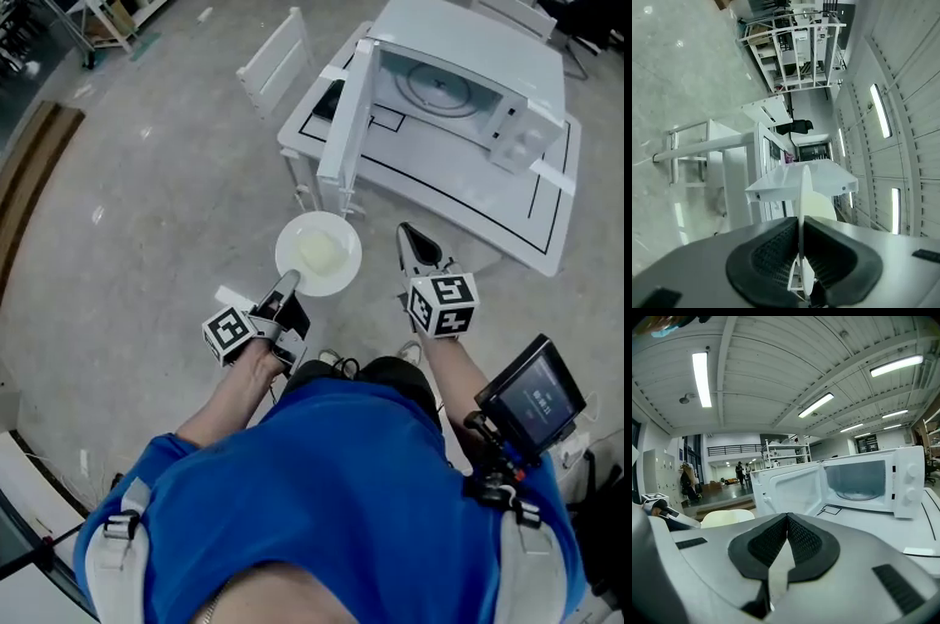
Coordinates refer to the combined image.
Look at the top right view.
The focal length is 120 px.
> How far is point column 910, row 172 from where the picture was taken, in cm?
About 155 centimeters from the camera.
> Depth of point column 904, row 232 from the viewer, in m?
Looks like 1.72 meters.
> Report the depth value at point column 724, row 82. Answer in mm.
It's about 1513 millimeters away.
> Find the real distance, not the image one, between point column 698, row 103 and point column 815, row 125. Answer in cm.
Somewhere around 391 centimeters.
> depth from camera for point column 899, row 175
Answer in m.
Roughly 2.08 meters.
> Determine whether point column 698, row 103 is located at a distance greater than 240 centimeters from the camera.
No.
